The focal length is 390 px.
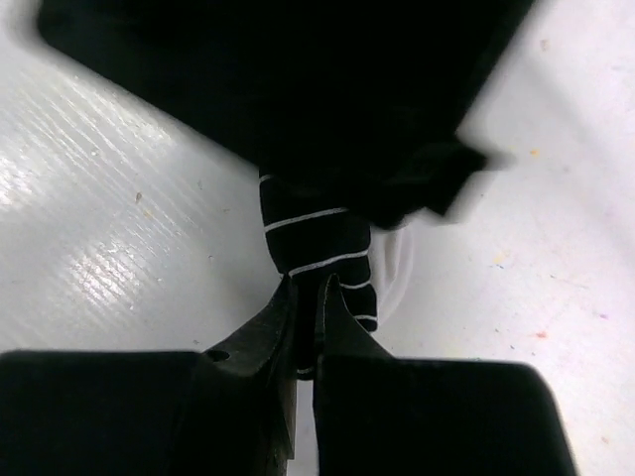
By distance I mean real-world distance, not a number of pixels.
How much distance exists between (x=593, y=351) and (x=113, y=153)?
0.825 feet

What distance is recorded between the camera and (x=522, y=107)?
195mm

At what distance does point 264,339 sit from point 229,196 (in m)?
0.087

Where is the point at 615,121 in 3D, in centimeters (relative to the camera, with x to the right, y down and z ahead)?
(15.9, -6.3, 21.1)

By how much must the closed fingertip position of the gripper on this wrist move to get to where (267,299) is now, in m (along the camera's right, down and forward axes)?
(-0.019, 0.008, 0.013)

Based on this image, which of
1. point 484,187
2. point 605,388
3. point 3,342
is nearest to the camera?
point 3,342

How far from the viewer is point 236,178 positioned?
0.159 meters

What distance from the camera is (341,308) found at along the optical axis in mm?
107

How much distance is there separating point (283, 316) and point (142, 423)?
0.070 m

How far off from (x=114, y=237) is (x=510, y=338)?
186 mm

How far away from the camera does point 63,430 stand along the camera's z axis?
3.0cm

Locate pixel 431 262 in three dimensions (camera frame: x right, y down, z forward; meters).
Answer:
(0.049, 0.012, 0.182)

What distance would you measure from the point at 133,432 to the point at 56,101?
0.154m

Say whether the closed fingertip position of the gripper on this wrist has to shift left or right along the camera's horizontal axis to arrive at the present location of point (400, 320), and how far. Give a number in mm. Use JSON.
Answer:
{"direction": "right", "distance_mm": 39}

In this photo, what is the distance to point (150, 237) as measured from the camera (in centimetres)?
15.1

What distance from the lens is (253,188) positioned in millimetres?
160

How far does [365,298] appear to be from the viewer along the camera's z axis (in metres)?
0.144

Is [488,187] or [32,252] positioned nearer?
[32,252]

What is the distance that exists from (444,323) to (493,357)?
1.30 inches

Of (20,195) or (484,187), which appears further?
(484,187)

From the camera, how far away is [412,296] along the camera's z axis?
0.180m

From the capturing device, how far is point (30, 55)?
140 millimetres

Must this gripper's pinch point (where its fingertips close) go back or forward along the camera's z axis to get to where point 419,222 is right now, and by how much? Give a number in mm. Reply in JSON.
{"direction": "forward", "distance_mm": 31}

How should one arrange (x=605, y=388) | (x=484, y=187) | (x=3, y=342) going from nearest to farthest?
1. (x=3, y=342)
2. (x=484, y=187)
3. (x=605, y=388)

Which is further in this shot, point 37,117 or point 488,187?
point 488,187

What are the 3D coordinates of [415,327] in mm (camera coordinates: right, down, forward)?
(41, 42, 180)

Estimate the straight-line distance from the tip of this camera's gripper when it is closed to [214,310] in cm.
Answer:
4.2
